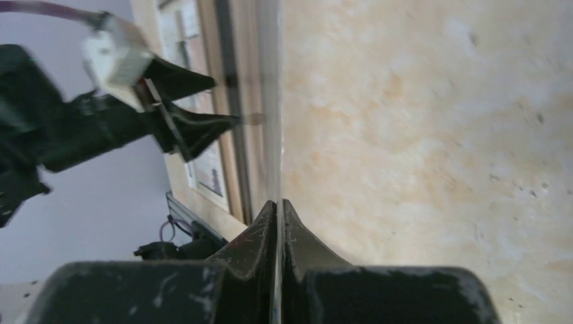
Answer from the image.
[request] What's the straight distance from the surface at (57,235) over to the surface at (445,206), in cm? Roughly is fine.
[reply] ~85 cm
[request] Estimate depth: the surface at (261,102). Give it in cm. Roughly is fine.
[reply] The camera is 35 cm from the surface at (261,102).
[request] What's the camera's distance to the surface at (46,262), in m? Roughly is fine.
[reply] The surface at (46,262) sits about 0.70 m away.
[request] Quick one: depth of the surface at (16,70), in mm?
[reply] Around 233 mm.
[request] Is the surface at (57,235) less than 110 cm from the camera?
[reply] yes
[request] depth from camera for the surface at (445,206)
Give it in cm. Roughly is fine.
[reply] It's roughly 20 cm from the lens.
